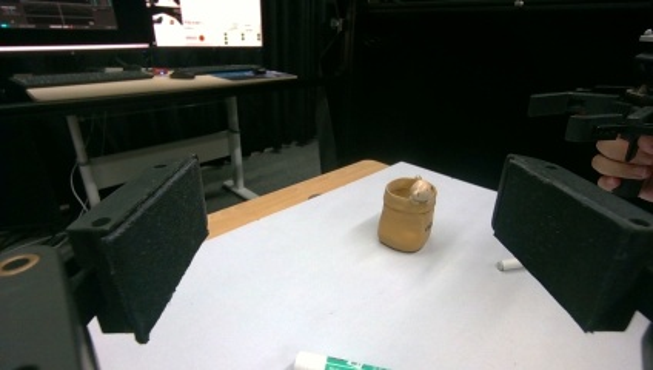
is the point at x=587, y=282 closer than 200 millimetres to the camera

yes

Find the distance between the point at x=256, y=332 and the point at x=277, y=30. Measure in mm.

2542 millimetres

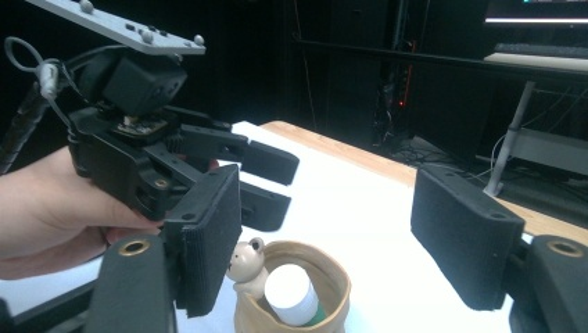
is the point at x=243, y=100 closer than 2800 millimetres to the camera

yes

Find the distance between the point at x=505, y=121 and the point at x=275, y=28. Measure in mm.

1307 millimetres

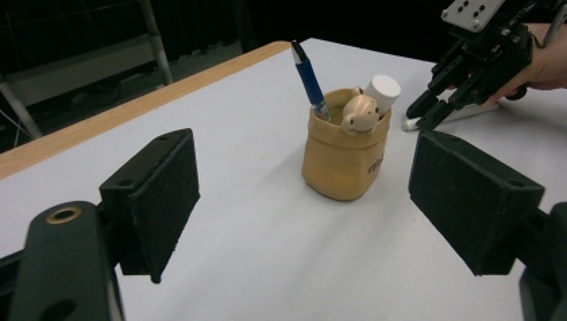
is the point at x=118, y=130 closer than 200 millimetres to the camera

no

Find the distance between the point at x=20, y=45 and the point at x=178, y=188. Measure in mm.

2124 millimetres

